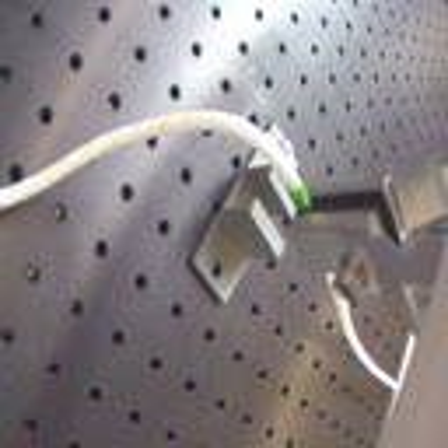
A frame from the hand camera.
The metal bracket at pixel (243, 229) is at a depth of 206 mm.
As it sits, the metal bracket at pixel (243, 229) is 29 mm tall.
